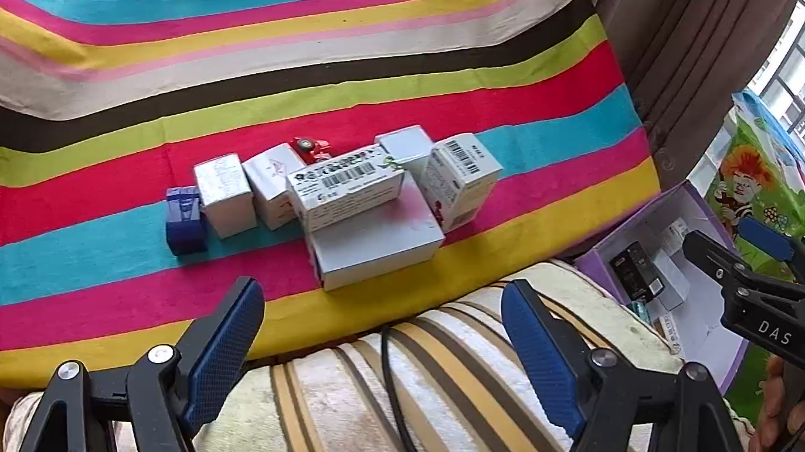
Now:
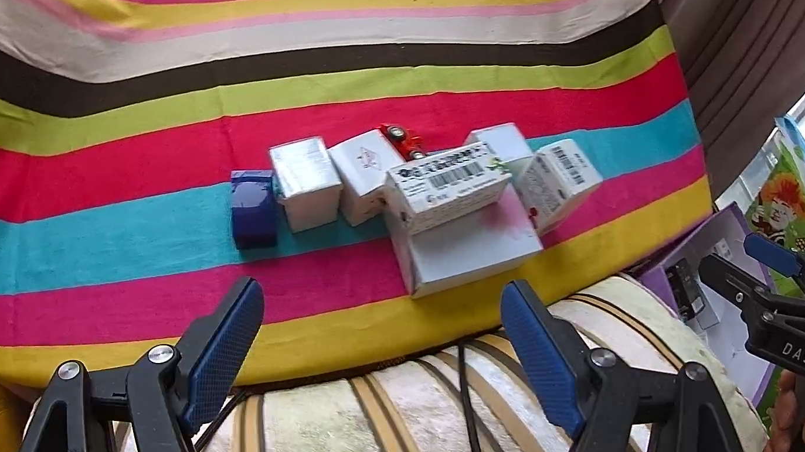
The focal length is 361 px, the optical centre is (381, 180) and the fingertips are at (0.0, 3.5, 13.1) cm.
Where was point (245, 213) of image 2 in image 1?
[176, 222]
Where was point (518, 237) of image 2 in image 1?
[419, 228]
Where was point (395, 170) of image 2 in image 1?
[292, 175]
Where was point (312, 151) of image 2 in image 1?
[228, 165]
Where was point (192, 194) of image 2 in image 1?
[138, 211]
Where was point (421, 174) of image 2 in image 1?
[315, 176]
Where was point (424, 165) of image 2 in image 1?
[318, 169]
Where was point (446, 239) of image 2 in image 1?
[346, 233]
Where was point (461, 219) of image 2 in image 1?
[361, 215]
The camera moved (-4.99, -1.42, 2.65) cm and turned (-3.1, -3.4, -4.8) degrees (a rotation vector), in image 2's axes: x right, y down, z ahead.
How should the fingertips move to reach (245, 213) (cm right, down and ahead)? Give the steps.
Match in image 1: (176, 222)
Lens distortion: too large to triangulate
Estimated depth ≈ 20.6 cm
Right of the camera ≈ -8.2 cm
Down from the camera ≈ 2.0 cm
From the fingertips = (right, down, depth) - fingertips = (-8.2, 2.0, 20.6) - (0.0, 3.5, 13.1) = (-8.2, -1.5, 7.5) cm
Would the fingertips close on that exact spot? no
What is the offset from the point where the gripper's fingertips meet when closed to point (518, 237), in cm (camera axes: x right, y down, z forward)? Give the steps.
Match in image 1: (419, 228)
Lens distortion: too large to triangulate
Estimated depth ≈ 21.8 cm
Right of the camera ≈ 8.8 cm
Down from the camera ≈ 3.7 cm
From the fingertips = (right, down, depth) - fingertips = (8.8, 3.7, 21.8) - (0.0, 3.5, 13.1) = (8.8, 0.2, 8.7) cm
Would the fingertips close on that exact spot? no
